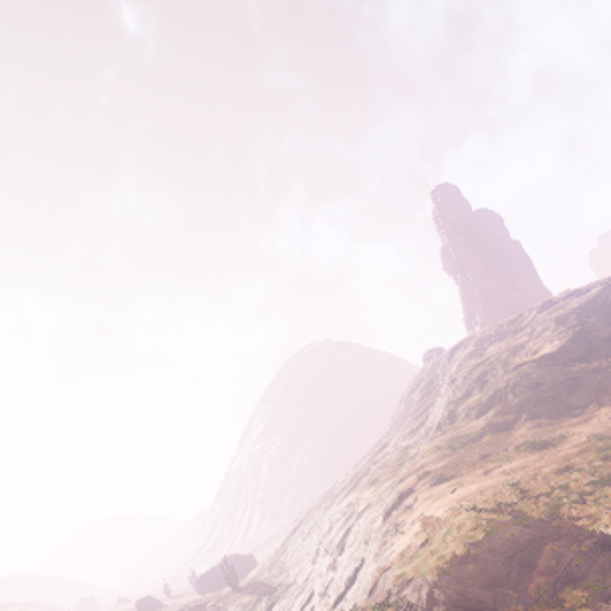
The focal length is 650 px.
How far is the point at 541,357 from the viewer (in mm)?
61921

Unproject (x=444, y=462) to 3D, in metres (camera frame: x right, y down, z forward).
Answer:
(9.87, 11.79, 47.18)

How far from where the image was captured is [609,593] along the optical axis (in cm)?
2473

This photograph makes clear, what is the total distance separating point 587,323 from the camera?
6515 centimetres

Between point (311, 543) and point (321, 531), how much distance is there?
183 centimetres

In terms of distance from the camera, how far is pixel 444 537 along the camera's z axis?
32.0m

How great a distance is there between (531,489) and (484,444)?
14231mm

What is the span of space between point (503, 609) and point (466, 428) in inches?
1198

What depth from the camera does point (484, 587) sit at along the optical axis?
88.3 feet

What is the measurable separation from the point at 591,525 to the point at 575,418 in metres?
21.3

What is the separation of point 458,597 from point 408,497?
54.0ft

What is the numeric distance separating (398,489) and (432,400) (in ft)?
100

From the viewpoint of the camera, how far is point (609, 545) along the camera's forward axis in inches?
1085

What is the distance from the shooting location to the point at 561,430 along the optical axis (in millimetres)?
47036

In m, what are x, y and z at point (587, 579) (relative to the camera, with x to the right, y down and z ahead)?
(11.09, 11.11, 25.93)

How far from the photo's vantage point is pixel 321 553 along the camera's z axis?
177 ft

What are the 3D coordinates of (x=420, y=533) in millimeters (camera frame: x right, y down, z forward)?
(6058, 12546, 34548)

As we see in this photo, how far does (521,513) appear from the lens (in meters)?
32.0
